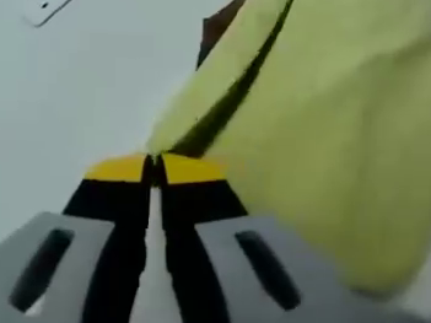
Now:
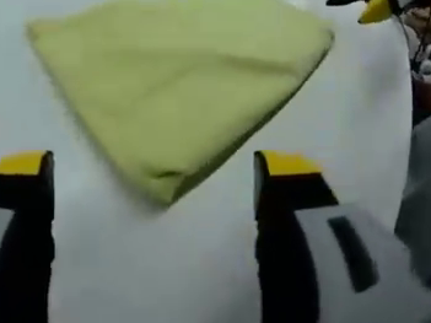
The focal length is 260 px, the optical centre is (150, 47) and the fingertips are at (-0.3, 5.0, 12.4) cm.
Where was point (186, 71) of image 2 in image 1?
[373, 107]
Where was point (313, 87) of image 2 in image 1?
out of view
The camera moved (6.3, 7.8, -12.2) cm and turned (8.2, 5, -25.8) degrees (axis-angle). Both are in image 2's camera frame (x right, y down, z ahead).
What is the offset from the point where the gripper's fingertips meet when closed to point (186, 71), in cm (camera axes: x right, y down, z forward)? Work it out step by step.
Match in image 1: (373, 107)
Lens distortion: too large to triangulate
Depth by eye ≈ 23.7 cm
Right of the camera = (x - centre x) · depth / focal length = (186 - 150) · 23.7 / 260 = 3.3 cm
Down from the camera = (y - centre y) · depth / focal length = (71 - 47) · 23.7 / 260 = 2.2 cm
Offset = (right, down, depth) - fingertips = (3.3, 2.2, 23.7) - (-0.3, 5.0, 12.4) = (3.6, -2.8, 11.3) cm
Between the fingers? no
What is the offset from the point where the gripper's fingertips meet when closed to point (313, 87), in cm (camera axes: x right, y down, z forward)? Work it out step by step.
Match in image 1: out of view, so can't triangulate
Depth by eye ≈ 24.1 cm
Right of the camera ≈ 17.9 cm
Down from the camera ≈ 4.4 cm
Offset = (right, down, depth) - fingertips = (17.9, 4.4, 24.1) - (-0.3, 5.0, 12.4) = (18.2, -0.6, 11.7) cm
Between the fingers? no
